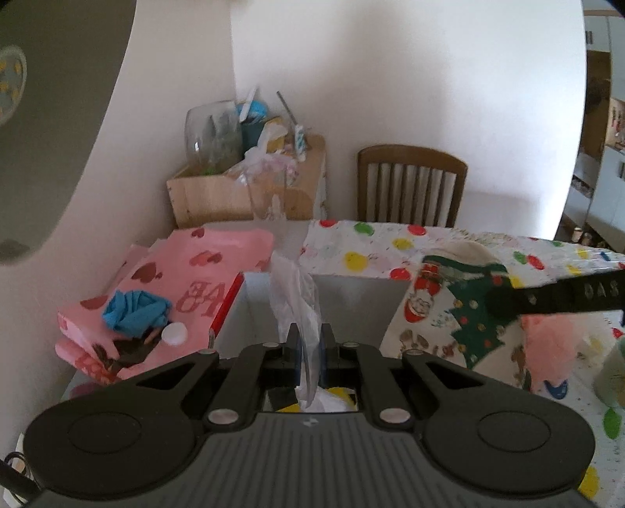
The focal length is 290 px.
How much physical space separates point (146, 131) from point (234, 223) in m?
0.29

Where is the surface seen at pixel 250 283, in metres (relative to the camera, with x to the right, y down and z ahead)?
(-0.064, 0.026, 0.309)

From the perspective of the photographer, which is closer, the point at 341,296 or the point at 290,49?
the point at 341,296

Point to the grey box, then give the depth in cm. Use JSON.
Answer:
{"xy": [351, 308], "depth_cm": 30.8}

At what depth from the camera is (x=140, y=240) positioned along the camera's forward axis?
539 mm

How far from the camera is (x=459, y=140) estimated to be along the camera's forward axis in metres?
1.02

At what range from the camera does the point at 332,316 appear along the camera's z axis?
317mm

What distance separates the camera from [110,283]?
444mm

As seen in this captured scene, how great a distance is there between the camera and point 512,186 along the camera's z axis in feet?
3.55

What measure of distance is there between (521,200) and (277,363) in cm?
147.4

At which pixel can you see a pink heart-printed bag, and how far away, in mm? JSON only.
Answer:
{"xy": [188, 274], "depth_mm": 450}

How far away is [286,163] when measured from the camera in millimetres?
692

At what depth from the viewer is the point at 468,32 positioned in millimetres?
745

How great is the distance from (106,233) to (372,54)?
3.371 ft

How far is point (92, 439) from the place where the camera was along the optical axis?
0.130 feet

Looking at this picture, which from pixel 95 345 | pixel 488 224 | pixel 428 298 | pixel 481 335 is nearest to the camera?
pixel 481 335

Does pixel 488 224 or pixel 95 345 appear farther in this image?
pixel 488 224

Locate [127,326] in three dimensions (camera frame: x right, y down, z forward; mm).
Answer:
(-238, 87, 321)

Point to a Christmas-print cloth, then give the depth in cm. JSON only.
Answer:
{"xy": [449, 308], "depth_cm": 19.6}

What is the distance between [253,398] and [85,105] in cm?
16.9
